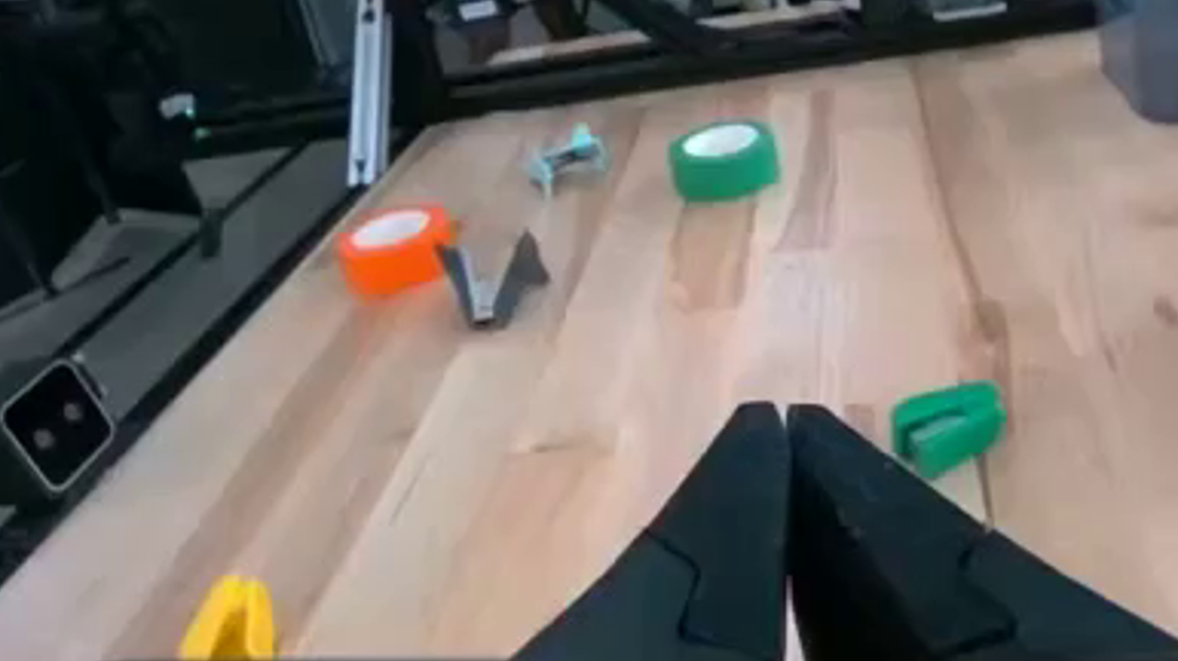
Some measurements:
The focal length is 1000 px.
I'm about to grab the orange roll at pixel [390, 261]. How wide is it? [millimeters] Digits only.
59

